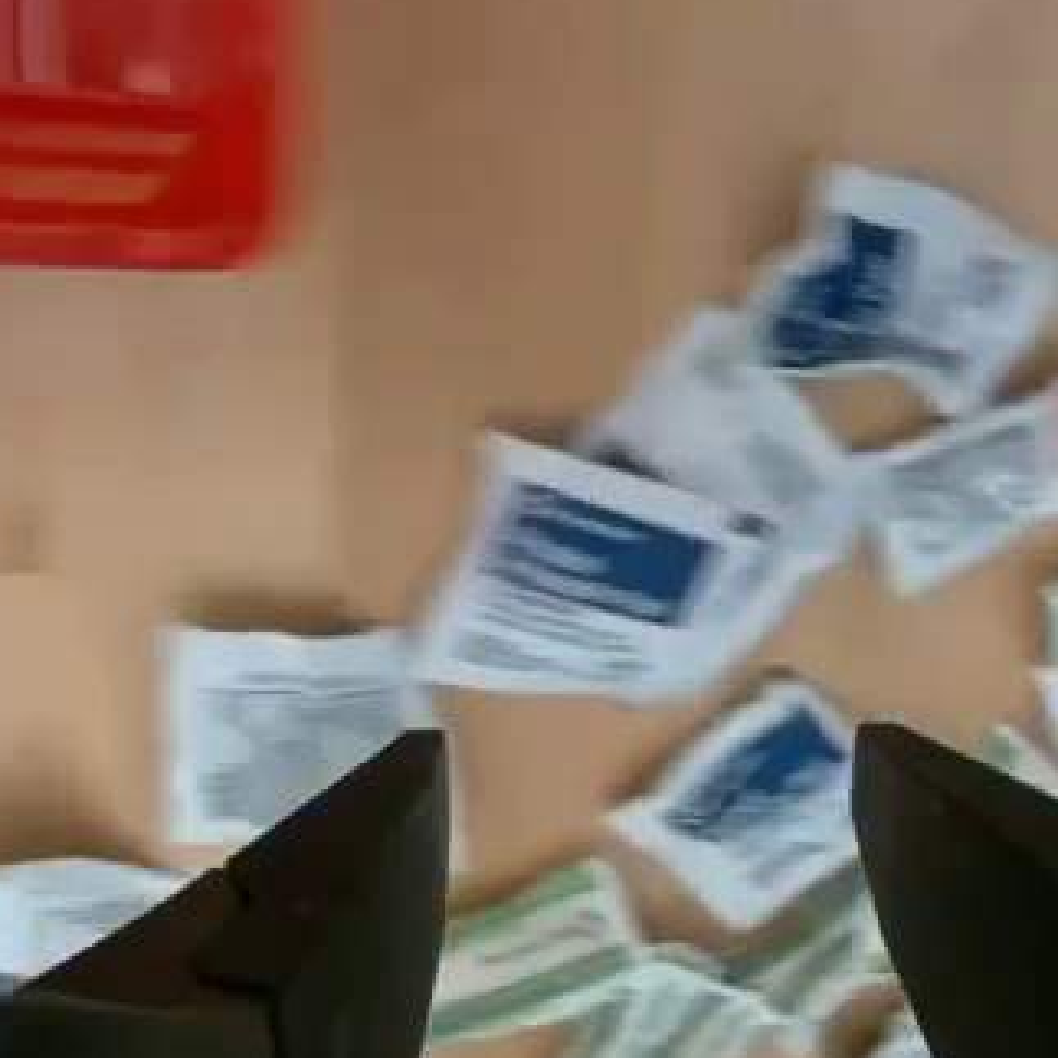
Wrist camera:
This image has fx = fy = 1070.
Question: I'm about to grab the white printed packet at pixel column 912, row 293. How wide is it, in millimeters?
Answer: 31 mm

